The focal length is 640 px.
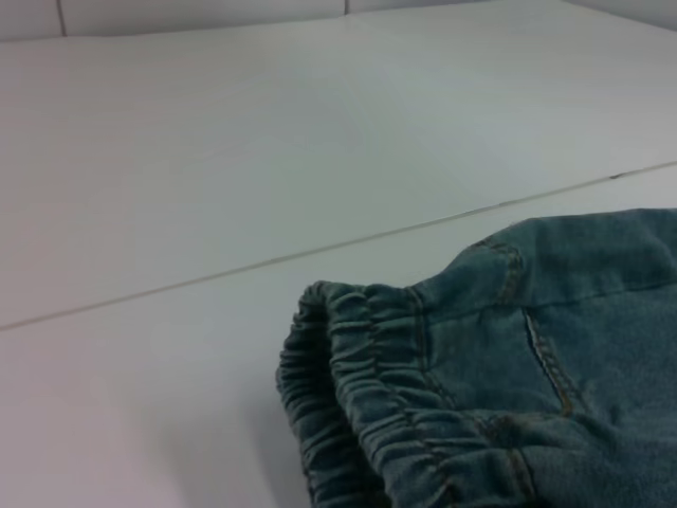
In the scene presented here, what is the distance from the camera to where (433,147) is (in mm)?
553

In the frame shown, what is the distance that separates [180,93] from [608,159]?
0.407 metres

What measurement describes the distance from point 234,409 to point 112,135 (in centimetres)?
34.7

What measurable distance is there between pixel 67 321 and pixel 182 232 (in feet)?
0.336

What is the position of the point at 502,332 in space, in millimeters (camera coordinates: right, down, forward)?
(81, 35, 303)

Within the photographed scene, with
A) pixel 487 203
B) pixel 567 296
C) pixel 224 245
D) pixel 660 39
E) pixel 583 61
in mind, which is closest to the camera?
pixel 567 296

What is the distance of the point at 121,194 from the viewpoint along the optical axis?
1.510 ft

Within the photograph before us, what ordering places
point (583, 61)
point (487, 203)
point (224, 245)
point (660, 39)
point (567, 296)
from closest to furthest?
1. point (567, 296)
2. point (224, 245)
3. point (487, 203)
4. point (583, 61)
5. point (660, 39)

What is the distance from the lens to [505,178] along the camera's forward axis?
1.654 ft

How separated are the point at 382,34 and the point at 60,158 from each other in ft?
1.739

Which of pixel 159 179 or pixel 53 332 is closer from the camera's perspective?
pixel 53 332

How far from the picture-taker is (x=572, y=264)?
1.094 ft

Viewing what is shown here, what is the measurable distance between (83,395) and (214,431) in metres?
0.064

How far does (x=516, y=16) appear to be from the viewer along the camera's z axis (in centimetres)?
101.8

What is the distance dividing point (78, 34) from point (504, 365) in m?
0.755

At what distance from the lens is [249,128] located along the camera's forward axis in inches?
22.68

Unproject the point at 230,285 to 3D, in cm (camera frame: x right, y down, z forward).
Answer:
(-5.8, 1.6, 36.9)

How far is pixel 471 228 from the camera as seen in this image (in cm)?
43.6

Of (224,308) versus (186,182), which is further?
(186,182)

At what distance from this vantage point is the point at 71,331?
33.0cm

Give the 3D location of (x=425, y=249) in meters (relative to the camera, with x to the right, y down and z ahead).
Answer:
(0.060, -0.005, 0.409)

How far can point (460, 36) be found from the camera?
2.939ft

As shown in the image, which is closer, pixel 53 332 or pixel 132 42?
pixel 53 332
